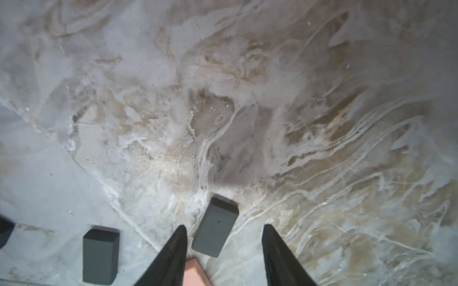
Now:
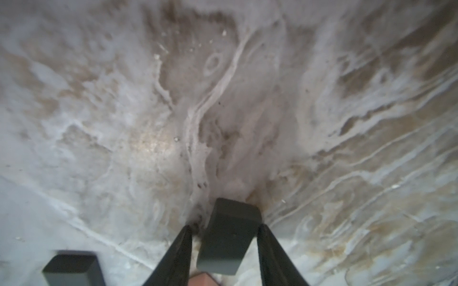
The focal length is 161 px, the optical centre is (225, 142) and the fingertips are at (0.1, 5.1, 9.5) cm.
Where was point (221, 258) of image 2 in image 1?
[209, 241]
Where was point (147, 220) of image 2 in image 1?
[163, 208]
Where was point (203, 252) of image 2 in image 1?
[196, 238]
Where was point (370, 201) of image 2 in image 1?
[310, 212]
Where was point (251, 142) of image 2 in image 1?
[236, 163]
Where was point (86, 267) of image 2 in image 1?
[113, 239]
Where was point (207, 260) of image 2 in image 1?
[199, 244]
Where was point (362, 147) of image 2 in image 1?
[301, 174]
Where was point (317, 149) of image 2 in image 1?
[275, 172]
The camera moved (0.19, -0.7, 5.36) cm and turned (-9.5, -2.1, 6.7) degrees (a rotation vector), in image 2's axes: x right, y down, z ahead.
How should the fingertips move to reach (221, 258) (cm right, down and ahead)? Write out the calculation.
In image 1: (209, 241)
Lens distortion: small
With the camera's turn undone = (209, 241) rotated by (9.5, 2.1, -6.7) degrees = (225, 208)
Parallax in y = 208 − 258 = -50 px
Pixels from centre = 208 − 142 = 66 px
Depth = (focal length × move down − pixels from centre × move ahead) / parallax = (161 × (-0.7) − 66 × 5.36) / (-50) = (-112.7 − 353.76) / (-50) = -466.46 / (-50) = 9.3 cm
Right of the camera ≈ -0.3 cm
Down from the camera ≈ 6.3 cm
From the fingertips = (right, down, depth) − fingertips = (-0.3, 6.3, 9.3) − (0.1, 5.1, 9.5) = (-0.4, 1.2, -0.2) cm
Between the fingers? maybe
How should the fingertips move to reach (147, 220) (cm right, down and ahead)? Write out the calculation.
In image 1: (163, 208)
Lens distortion: small
With the camera's turn undone = (163, 208) rotated by (9.5, 2.1, -6.7) degrees = (179, 184)
Parallax in y = 184 − 220 = -36 px
Pixels from centre = 184 − 142 = 42 px
Depth = (focal length × move down − pixels from centre × move ahead) / parallax = (161 × (-0.7) − 42 × 5.36) / (-36) = (-112.7 − 225.12) / (-36) = -337.82 / (-36) = 9.4 cm
Right of the camera ≈ -4.6 cm
Down from the camera ≈ 4.3 cm
From the fingertips = (right, down, depth) − fingertips = (-4.6, 4.3, 9.4) − (0.1, 5.1, 9.5) = (-4.7, -0.8, -0.1) cm
Between the fingers? maybe
